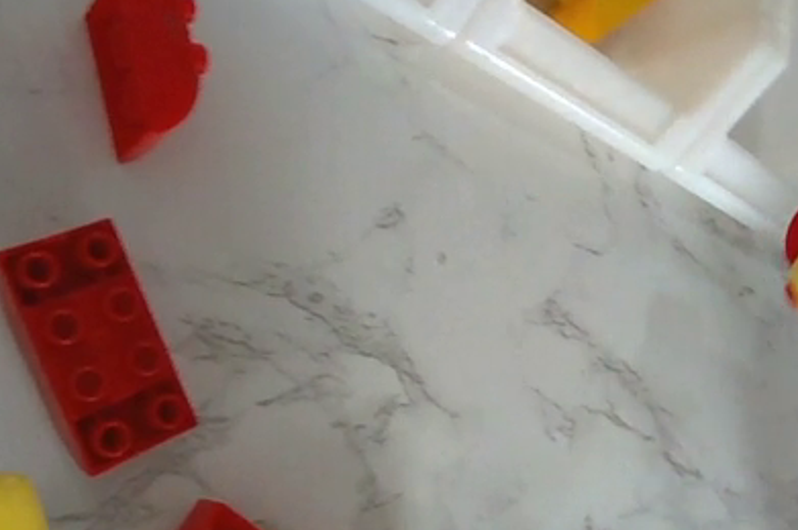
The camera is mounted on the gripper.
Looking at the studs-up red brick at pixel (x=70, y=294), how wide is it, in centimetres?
3.2 cm.

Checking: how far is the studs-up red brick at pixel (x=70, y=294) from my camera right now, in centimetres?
21.0 cm.

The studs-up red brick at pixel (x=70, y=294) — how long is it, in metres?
0.062 m.

